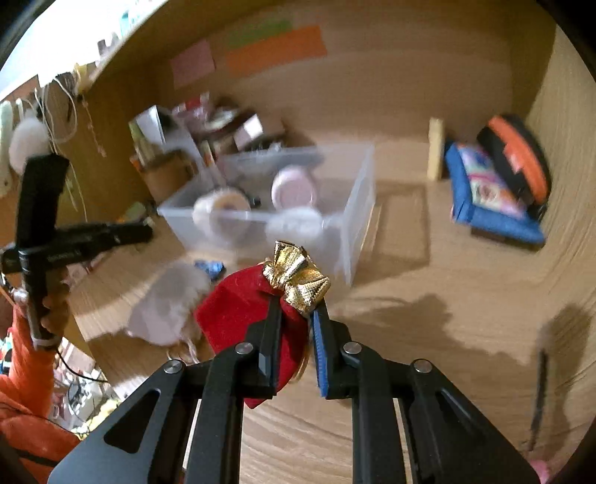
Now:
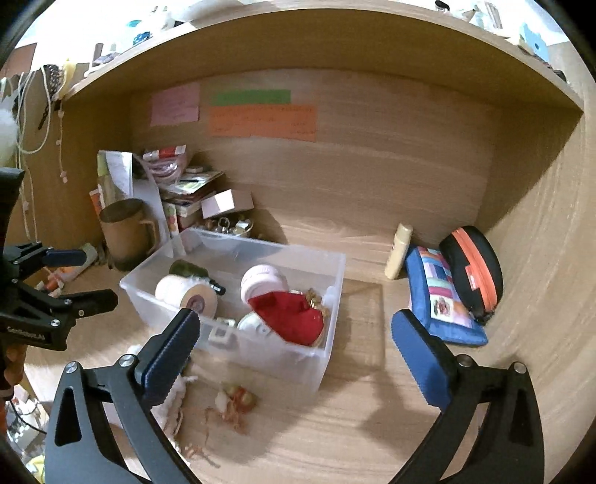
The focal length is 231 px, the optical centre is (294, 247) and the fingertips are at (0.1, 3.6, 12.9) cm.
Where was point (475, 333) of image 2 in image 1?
[529, 227]
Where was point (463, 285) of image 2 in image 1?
[506, 171]
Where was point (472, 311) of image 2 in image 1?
[521, 198]
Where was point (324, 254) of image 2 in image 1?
[350, 146]
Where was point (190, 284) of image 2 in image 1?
[221, 193]
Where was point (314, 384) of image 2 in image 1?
[345, 272]
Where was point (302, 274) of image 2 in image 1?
[341, 183]
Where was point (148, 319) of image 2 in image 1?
[187, 240]
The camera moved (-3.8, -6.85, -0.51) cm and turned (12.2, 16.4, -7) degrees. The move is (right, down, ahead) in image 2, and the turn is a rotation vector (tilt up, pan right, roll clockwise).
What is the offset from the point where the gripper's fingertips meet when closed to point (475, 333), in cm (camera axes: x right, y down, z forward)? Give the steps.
In image 1: (529, 227)
Lens distortion: too large to triangulate
Estimated depth ≈ 21.9 cm
Right of the camera ≈ 23.9 cm
Down from the camera ≈ 11.3 cm
From the fingertips = (right, down, depth) − fingertips = (23.9, 11.3, 21.9) − (0.1, 3.6, 12.9) = (23.8, 7.7, 9.0) cm
Between the fingers? no
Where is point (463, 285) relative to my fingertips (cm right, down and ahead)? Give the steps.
In image 1: (506, 171)
Lens distortion: too large to triangulate
Estimated depth ≈ 24.0 cm
Right of the camera ≈ 22.1 cm
Down from the camera ≈ 5.0 cm
From the fingertips = (right, down, depth) − fingertips = (22.1, 5.0, 24.0) − (0.1, 3.6, 12.9) = (22.0, 1.4, 11.1) cm
Between the fingers? no
